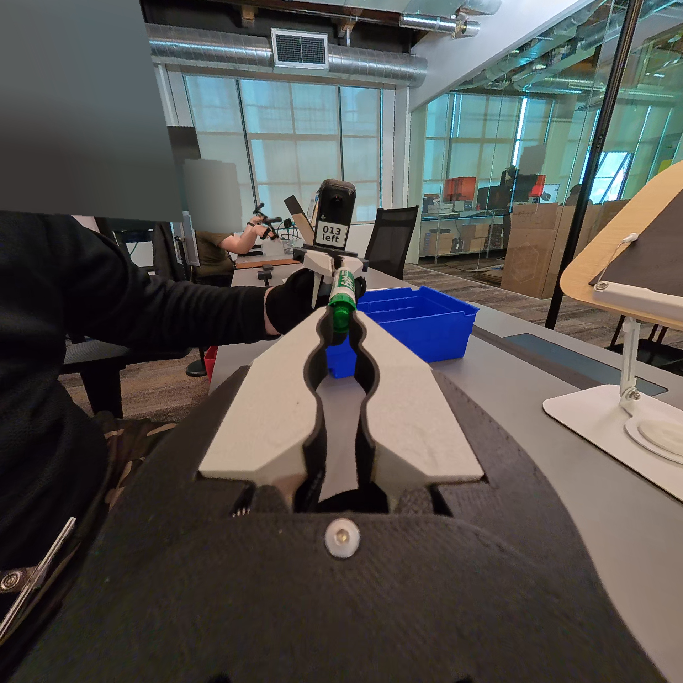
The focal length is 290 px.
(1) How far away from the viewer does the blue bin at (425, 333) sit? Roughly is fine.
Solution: about 51 centimetres
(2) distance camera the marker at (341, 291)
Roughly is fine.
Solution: about 16 centimetres
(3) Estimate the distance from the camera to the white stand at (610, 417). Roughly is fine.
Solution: about 38 centimetres
